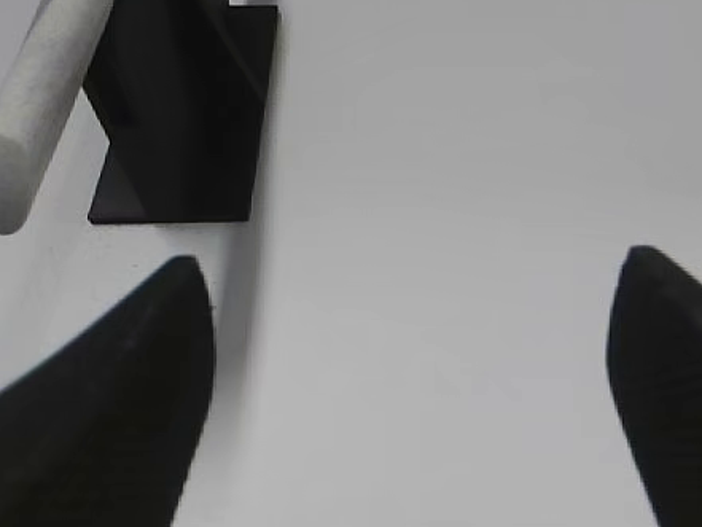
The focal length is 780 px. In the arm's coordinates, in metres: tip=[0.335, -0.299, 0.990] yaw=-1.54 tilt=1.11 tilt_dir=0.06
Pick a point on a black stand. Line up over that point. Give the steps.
Black stand: at (174, 72)
Where the gripper would land: below the picture
Gap right in the picture ≈ -0.114 m
Gap up in the picture ≈ 0.203 m
Picture right, in the arm's axes = (cos(yaw), sin(yaw)) = (cos(-1.54), sin(-1.54)) = (0.031, -1.000)
Picture up, in the arm's axes = (-sin(yaw), cos(yaw)) = (1.000, 0.031)
Move = gap right × picture right + gap up × picture up = -0.114 × (0.031, -1.000) + 0.203 × (1.000, 0.031) = (0.199, 0.120) m
Target = tip + move = (0.335, -0.299) + (0.199, 0.120) = (0.534, -0.179) m
Distance to move = √(0.199² + 0.120²) = 0.232 m
Lined up before moving (within 0.02 m)? 0.232 ≥ 0.02, so no
